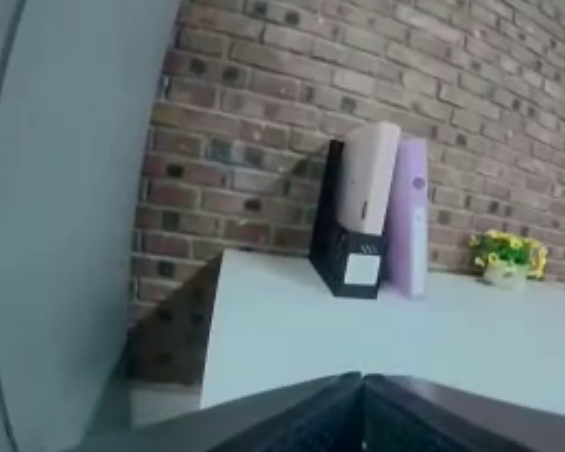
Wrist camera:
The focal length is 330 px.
farthest of the spot at 66,77 and the spot at 524,171 = spot at 524,171
camera depth of the spot at 79,20 (meters) = 0.272
the spot at 494,252 z-depth (meters) = 0.851
